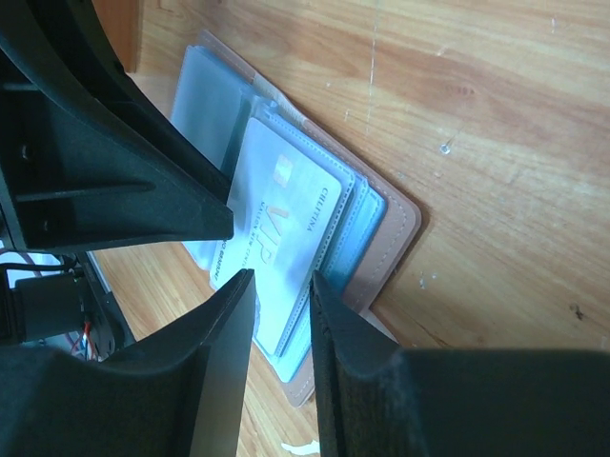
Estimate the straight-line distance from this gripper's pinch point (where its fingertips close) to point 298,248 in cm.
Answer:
1.4

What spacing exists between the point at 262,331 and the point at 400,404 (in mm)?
147

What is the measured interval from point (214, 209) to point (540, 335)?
0.12m

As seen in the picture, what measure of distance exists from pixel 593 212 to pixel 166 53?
23.9 cm

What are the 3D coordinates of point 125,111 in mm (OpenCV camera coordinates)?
(-73, -48, 165)

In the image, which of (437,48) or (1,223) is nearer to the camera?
(437,48)

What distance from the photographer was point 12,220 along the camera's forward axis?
147 millimetres

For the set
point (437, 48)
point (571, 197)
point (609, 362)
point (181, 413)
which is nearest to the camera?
point (609, 362)

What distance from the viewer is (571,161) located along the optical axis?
93mm

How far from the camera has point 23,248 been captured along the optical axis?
0.15 metres

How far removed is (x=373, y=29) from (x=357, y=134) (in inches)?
1.30

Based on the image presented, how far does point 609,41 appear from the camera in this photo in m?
0.09

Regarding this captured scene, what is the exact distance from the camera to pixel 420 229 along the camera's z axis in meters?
0.12

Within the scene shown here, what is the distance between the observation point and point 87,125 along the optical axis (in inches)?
5.46

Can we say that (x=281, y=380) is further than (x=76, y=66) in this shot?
Yes

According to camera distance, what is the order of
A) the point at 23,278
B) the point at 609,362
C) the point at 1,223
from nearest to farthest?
1. the point at 609,362
2. the point at 1,223
3. the point at 23,278

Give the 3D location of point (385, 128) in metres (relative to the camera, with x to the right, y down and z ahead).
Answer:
(0.025, -0.032, 0.130)

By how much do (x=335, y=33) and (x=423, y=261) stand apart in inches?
3.31

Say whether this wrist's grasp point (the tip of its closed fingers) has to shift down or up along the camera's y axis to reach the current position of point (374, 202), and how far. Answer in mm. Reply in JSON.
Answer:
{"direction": "up", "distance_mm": 27}

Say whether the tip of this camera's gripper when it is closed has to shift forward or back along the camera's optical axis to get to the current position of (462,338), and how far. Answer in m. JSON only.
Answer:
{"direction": "back", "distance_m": 0.032}

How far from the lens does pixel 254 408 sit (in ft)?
0.68

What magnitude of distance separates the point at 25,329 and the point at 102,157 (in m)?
0.31

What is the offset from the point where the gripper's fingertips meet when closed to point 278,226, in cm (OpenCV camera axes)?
(-0.1, -2.0, 1.2)

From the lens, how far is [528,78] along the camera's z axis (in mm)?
98

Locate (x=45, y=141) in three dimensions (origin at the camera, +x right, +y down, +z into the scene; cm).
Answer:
(-9.5, -3.2, 14.7)

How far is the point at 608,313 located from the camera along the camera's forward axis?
90 mm

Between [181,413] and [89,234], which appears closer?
[181,413]
